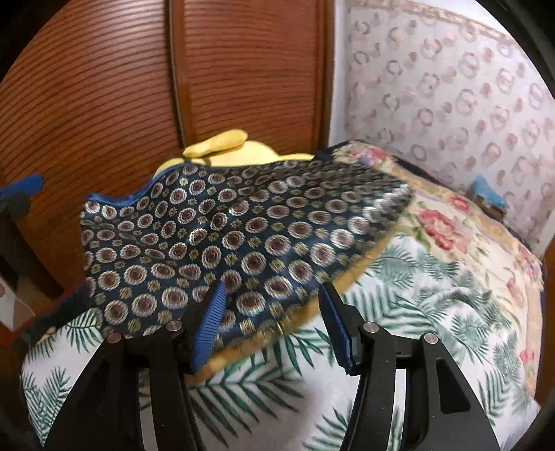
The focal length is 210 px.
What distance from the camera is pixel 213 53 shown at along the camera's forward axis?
1.558 feet

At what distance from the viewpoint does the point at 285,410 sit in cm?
11.3

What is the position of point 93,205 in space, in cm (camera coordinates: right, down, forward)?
(-16.5, -2.2, 14.6)

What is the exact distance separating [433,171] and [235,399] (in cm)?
186.2

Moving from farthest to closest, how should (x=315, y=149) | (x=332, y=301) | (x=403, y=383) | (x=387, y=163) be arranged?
(x=315, y=149)
(x=387, y=163)
(x=403, y=383)
(x=332, y=301)

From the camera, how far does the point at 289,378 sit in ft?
0.435

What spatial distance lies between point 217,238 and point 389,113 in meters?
1.828

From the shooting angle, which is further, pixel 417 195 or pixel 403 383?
pixel 417 195

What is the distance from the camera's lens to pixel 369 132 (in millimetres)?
1590

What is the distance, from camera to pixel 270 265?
0.435ft

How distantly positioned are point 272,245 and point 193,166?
0.380ft

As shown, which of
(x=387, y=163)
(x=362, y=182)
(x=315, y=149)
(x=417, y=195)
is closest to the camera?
(x=362, y=182)

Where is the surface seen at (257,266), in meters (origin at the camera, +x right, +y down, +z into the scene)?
(-0.009, 0.023, 0.133)

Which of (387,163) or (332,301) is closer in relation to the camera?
(332,301)

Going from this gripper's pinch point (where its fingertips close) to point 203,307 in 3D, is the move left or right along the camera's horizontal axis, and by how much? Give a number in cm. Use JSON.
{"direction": "left", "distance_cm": 3.2}

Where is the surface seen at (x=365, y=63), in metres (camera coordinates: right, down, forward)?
(0.769, -1.369, 1.235)

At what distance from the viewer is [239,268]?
135mm

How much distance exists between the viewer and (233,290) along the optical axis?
127mm

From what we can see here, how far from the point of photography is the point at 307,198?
0.562 ft

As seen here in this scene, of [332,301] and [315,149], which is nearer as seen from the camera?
[332,301]

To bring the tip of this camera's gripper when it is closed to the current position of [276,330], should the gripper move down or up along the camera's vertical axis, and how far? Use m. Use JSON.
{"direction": "down", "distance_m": 0.024}

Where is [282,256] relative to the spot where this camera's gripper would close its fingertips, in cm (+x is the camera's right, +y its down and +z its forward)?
(0.5, -2.0, 0.6)

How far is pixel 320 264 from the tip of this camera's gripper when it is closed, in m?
0.034

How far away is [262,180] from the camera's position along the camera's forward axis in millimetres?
193

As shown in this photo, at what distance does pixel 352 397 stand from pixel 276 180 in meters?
0.194

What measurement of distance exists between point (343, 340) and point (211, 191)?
0.502 feet

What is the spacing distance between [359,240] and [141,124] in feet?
2.092
